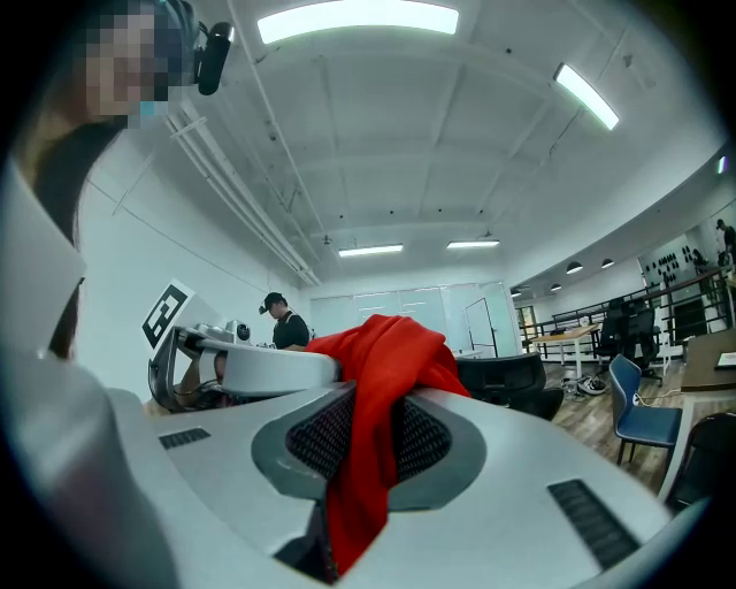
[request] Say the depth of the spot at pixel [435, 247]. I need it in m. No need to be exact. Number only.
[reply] 4.6
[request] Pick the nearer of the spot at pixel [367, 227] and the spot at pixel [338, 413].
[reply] spot at pixel [338, 413]
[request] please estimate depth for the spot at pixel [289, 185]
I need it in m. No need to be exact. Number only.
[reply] 2.6
